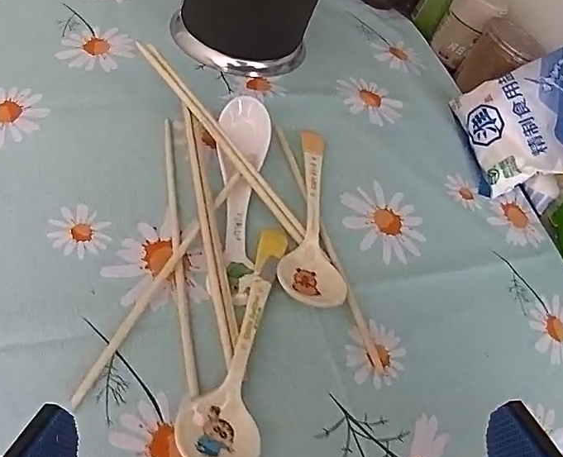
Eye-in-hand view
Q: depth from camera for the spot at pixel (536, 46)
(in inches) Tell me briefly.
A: I'd estimate 17.3 inches.
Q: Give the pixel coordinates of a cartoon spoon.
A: (218, 438)
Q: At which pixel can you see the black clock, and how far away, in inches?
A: This photo doesn't show any black clock.
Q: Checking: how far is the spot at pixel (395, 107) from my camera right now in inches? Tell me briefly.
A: 17.3 inches, roughly.
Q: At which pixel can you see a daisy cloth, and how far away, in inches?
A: (19, 209), 10.9 inches
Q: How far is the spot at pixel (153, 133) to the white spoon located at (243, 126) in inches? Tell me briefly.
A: I get 2.5 inches.
